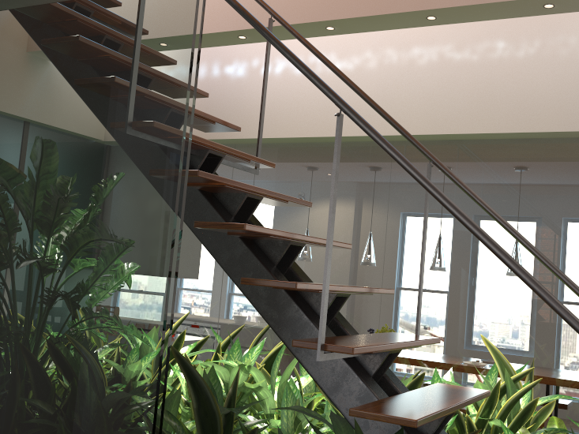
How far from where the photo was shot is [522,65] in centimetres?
386

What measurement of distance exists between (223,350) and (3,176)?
7.51ft

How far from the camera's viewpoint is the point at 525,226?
12.8ft

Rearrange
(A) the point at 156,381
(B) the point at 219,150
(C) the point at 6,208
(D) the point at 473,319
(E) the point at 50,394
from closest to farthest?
(A) the point at 156,381, (E) the point at 50,394, (C) the point at 6,208, (B) the point at 219,150, (D) the point at 473,319

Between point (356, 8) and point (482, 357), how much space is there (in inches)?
80.4

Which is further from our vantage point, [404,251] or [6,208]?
[404,251]

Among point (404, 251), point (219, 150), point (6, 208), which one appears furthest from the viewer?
point (404, 251)

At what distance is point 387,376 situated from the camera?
7.67 ft

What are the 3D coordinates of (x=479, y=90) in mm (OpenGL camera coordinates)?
(1092, 728, -3969)

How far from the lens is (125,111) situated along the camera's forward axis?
212 centimetres

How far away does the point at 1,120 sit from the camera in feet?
7.88

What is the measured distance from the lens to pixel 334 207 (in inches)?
78.9

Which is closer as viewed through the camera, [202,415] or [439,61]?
[202,415]

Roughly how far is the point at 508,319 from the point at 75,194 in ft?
8.58

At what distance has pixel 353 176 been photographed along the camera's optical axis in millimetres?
4478

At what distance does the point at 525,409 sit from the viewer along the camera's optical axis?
2765 millimetres

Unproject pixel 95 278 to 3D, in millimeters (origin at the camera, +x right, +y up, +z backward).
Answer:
(-573, -181, -2107)

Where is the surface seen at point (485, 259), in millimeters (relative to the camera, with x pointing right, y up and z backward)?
(1130, -244, -3984)

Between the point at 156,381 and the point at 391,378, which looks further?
the point at 391,378

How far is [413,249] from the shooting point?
166 inches

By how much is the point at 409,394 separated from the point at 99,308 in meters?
1.00

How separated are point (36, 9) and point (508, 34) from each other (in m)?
2.61

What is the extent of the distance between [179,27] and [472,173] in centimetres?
248
